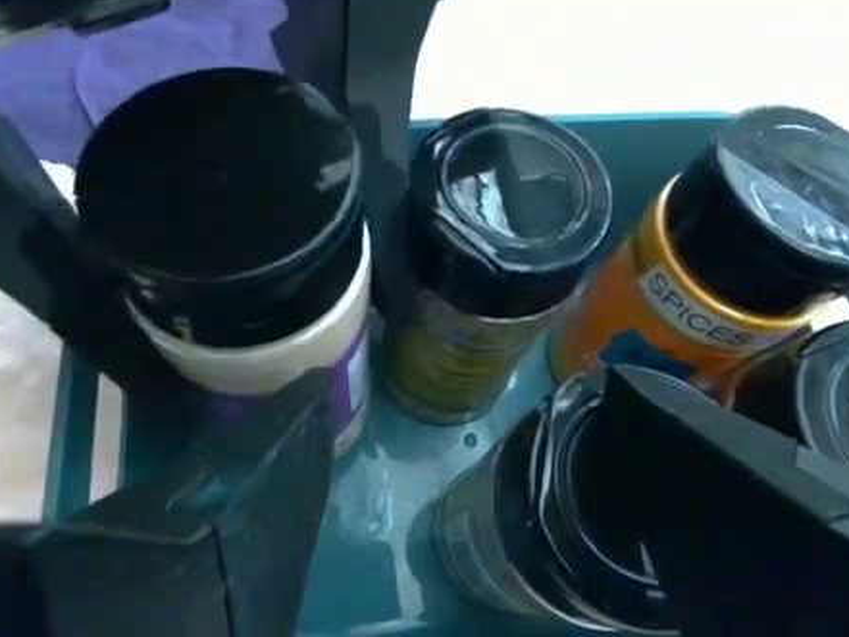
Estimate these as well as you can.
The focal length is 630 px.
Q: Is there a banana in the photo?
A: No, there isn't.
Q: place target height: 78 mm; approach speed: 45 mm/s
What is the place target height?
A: The place target height is 78 mm.
Q: Does the end effector have to travel left to line up with the orange jar at (742, 260)? Write 1 for yes and 0 for no.
A: 0
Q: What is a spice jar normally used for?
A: It is used for storing and sprinkling seasonings for food.
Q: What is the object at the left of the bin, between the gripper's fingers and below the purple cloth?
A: It is a white container with a black lid.
